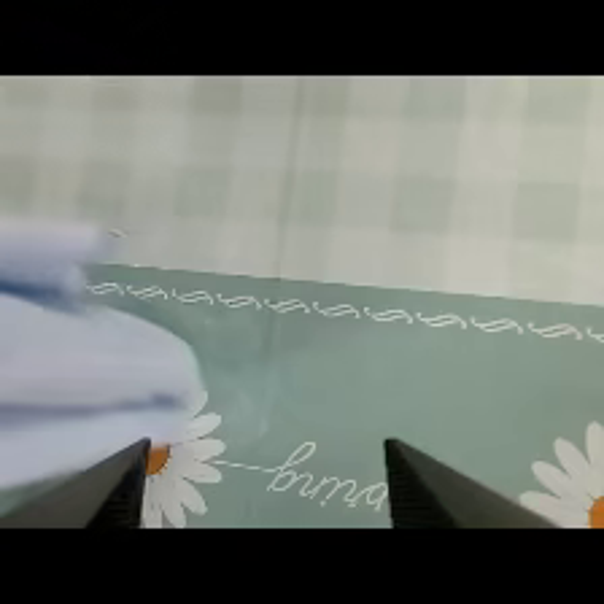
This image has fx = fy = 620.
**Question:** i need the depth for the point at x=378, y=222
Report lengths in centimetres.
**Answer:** 44 cm.

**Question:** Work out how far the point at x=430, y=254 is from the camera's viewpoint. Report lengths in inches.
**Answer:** 17 in.

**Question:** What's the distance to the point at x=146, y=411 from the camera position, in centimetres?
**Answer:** 45 cm.

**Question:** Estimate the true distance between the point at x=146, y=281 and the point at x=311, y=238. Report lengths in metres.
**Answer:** 0.13 m.

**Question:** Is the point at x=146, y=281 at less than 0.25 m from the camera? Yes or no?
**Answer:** No.

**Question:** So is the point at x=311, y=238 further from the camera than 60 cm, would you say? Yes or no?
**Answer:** No.

